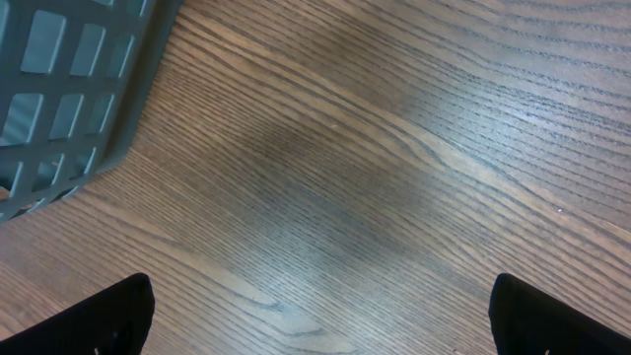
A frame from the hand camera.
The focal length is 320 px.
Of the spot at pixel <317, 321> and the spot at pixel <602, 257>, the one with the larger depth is the spot at pixel <317, 321>.
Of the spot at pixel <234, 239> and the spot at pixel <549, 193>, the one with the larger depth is the spot at pixel <234, 239>.
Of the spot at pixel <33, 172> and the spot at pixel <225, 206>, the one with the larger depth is the spot at pixel <225, 206>.
